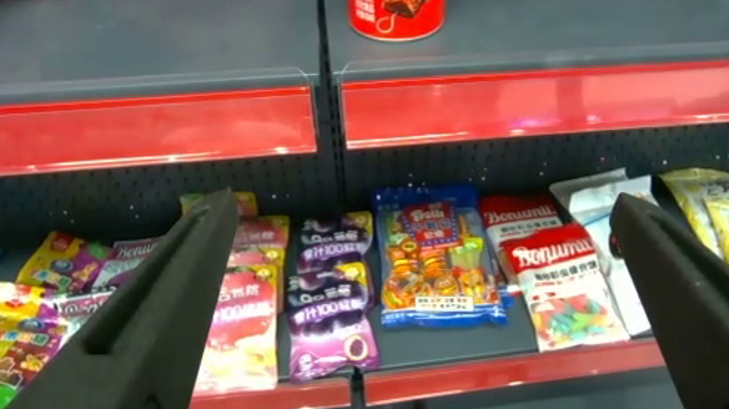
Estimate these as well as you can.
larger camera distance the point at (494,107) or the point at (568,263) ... the point at (568,263)
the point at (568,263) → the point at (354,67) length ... 47.8cm
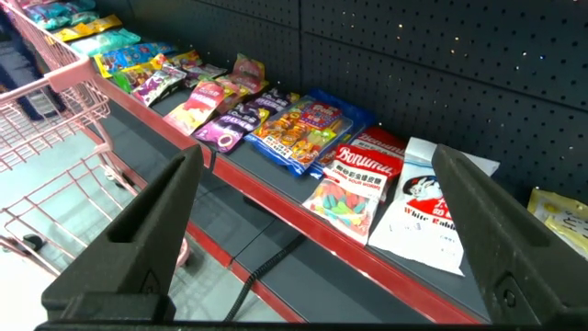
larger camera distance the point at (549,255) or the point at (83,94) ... the point at (83,94)
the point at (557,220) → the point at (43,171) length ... 177.3cm
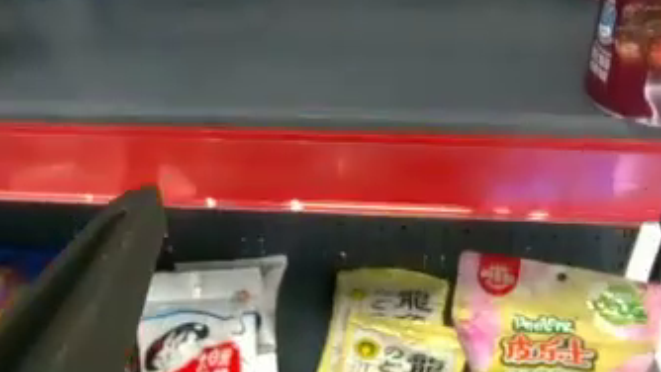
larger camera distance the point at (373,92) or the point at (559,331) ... the point at (559,331)
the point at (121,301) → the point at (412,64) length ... 28.0cm
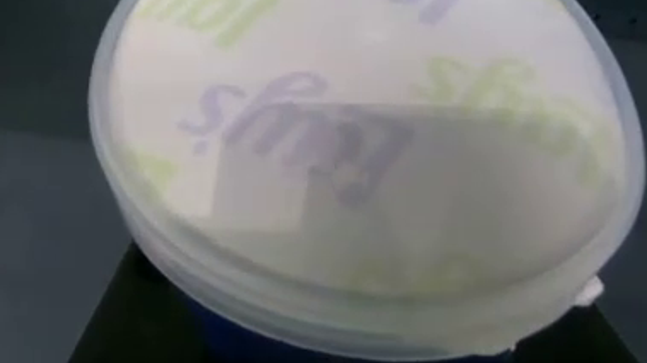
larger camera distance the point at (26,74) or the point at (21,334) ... the point at (26,74)
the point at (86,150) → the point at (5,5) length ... 13.3cm
